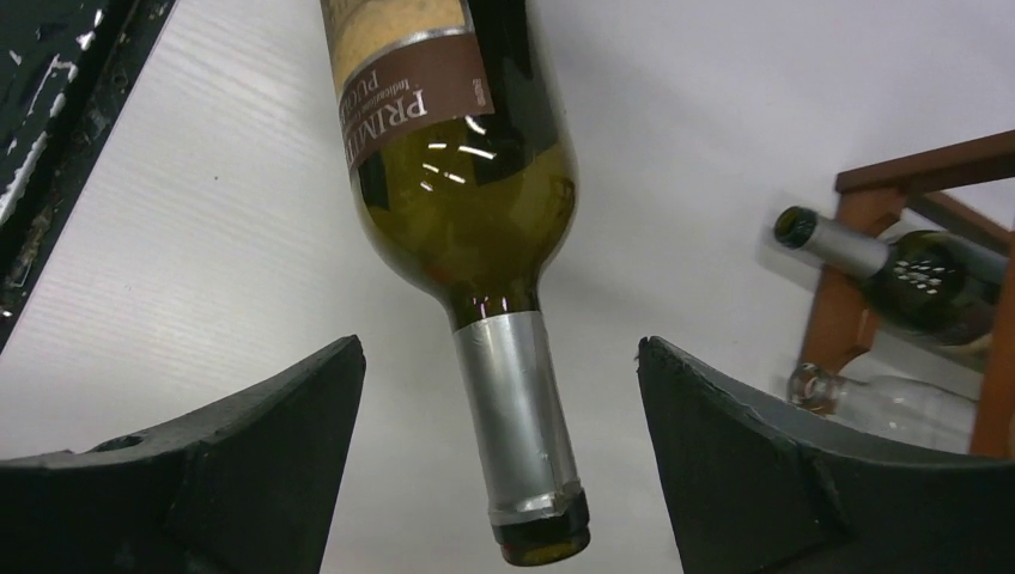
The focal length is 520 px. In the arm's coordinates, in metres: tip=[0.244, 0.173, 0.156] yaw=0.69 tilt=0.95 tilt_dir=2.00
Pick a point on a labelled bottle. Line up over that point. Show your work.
Labelled bottle: at (928, 275)
Spot straight below the gripper: (499, 346)
Error right in the picture ~ 0.329 m
Error up in the picture ~ 0.028 m
Picture right, in the arm's axes = (cos(yaw), sin(yaw)) = (cos(0.69), sin(0.69)) = (0.771, 0.637)
Picture up, in the arm's axes = (-sin(yaw), cos(yaw)) = (-0.637, 0.771)
Move = error right * picture right + error up * picture up = 0.329 * (0.771, 0.637) + 0.028 * (-0.637, 0.771) = (0.236, 0.231) m
New position = tip + move = (0.244, 0.173) + (0.236, 0.231) = (0.480, 0.404) m
Length of the move = sqrt(0.236**2 + 0.231**2) = 0.330 m
Lined up already (within 0.02 m)? 0.330 >= 0.02, so no
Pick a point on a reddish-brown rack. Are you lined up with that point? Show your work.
Reddish-brown rack: at (893, 185)
Spot straight below the gripper: (499, 346)
Error right in the picture ~ 0.324 m
Error up in the picture ~ 0.091 m
Picture right, in the arm's axes = (cos(yaw), sin(yaw)) = (cos(0.69), sin(0.69)) = (0.771, 0.637)
Picture up, in the arm's axes = (-sin(yaw), cos(yaw)) = (-0.637, 0.771)
Move = error right * picture right + error up * picture up = 0.324 * (0.771, 0.637) + 0.091 * (-0.637, 0.771) = (0.192, 0.277) m
New position = tip + move = (0.244, 0.173) + (0.192, 0.277) = (0.436, 0.450) m
Length of the move = sqrt(0.192**2 + 0.277**2) = 0.337 m
Lined up (within 0.02 m)? 0.337 >= 0.02, so no
